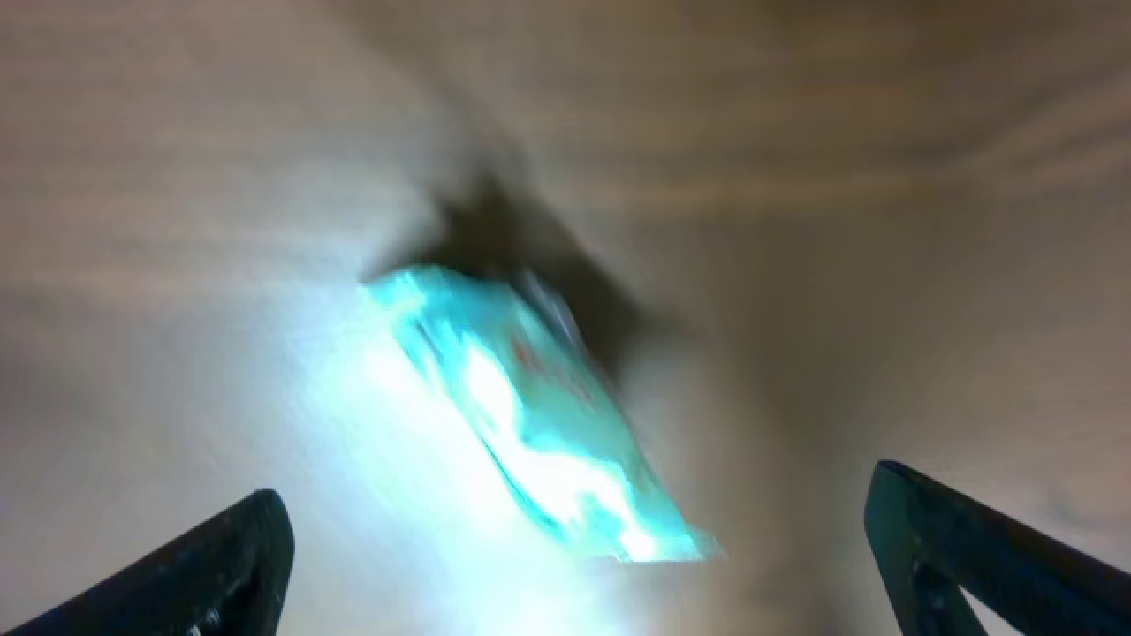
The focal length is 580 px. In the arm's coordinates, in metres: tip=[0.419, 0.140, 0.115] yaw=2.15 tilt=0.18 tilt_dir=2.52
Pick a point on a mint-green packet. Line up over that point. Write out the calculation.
Mint-green packet: at (508, 389)
Spot straight below the gripper: (506, 291)
Gap right in the picture: about -0.003 m
Gap up in the picture: about -0.012 m
Picture right, in the arm's axes = (cos(yaw), sin(yaw)) = (cos(2.15), sin(2.15)) = (-0.547, 0.837)
Picture up, in the arm's axes = (-sin(yaw), cos(yaw)) = (-0.837, -0.547)
Move = gap right * picture right + gap up * picture up = -0.003 * (-0.547, 0.837) + (-0.012) * (-0.837, -0.547) = (0.012, 0.004) m
New position = tip + move = (0.419, 0.140) + (0.012, 0.004) = (0.431, 0.144) m
Length of the move = sqrt(0.012^2 + 0.004^2) = 0.013 m
Lined up to begin with (within 0.02 m)? 0.013 < 0.02, so yes
